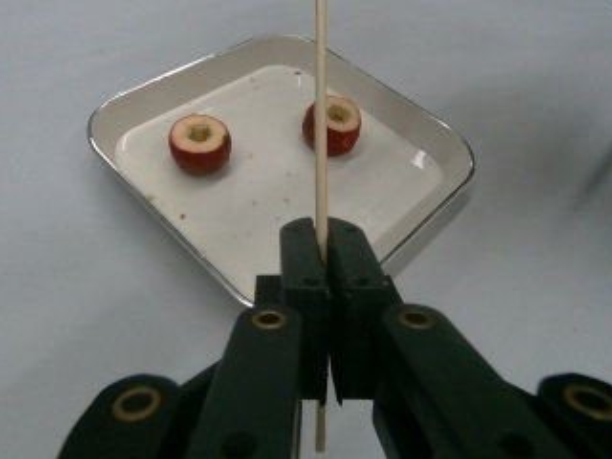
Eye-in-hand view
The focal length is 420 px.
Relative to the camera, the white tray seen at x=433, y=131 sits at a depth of 231 millimeters.
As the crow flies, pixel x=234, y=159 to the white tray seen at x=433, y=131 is 109 millimeters.
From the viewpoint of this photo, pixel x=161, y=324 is 156 millimeters away.
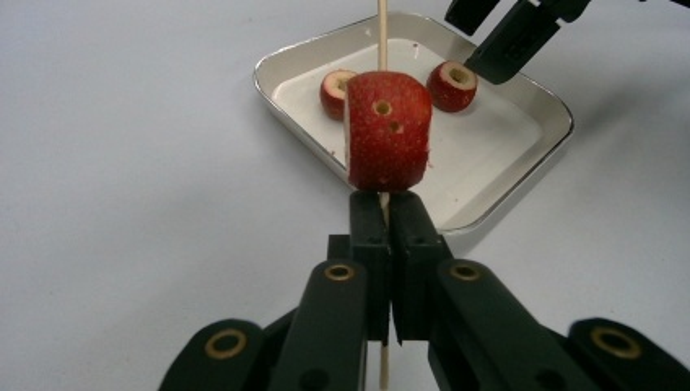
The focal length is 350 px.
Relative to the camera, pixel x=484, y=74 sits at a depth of 183 millimeters.
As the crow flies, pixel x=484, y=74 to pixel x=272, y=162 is 119 millimeters.
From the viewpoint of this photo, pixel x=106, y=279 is 139 millimeters away.
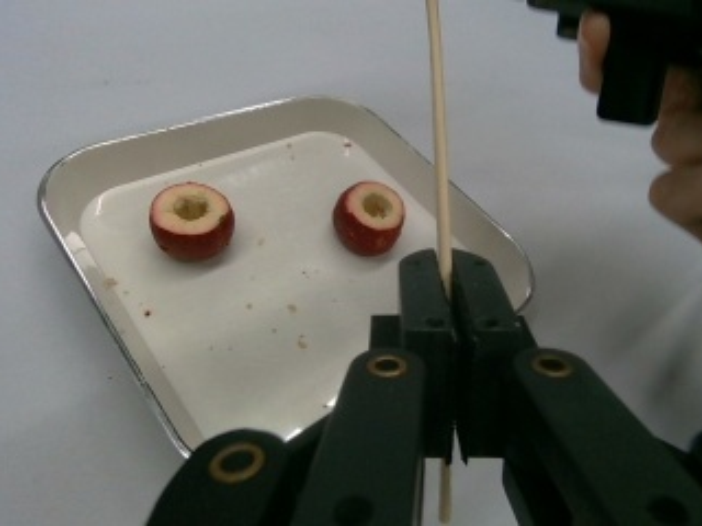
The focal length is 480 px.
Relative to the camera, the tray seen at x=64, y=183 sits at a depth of 184 millimeters.
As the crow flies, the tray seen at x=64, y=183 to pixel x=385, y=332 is 154 millimeters.
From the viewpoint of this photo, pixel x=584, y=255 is 234 millimeters away.
